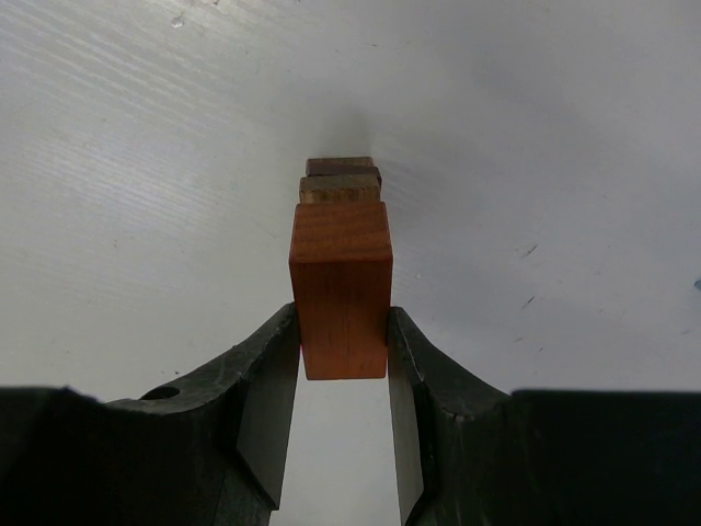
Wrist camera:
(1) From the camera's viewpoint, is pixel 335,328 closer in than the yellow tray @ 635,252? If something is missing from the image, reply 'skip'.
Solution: skip
(2) Is the separation between pixel 328,43 and the camera under 300 mm?
Solution: Yes.
(3) Pixel 456,175 to the dark block @ 340,166, how far in millimeters? If something is missing from the image, reply 'skip'.
Solution: Approximately 58 mm.
